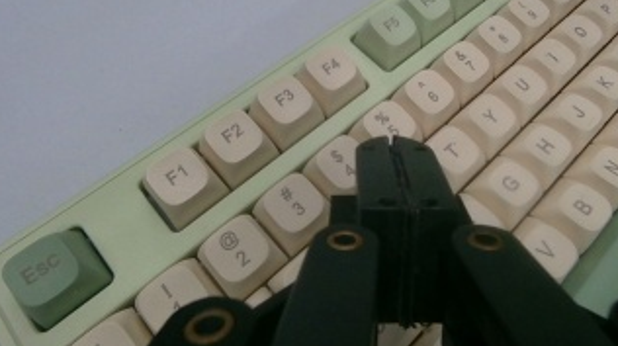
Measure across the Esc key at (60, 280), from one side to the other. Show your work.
Actual size ≈ 1.9 cm
Edges: (34, 245), (80, 306)
Apparent size = √((80 - 34)² + (306 - 245)²) = 76 px
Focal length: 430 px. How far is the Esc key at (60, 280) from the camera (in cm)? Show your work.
Distance from the camera = focal length × actual size / apparent size = 430 × 1.9 / 76 = 10.8 cm
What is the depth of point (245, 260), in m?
0.109
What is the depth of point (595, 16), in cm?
16.3
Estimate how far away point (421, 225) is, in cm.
7.3
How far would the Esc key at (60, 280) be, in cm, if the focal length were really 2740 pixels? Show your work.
Distance from the camera = focal length × actual size / apparent size = 2740 × 1.9 / 76 = 68.5 cm
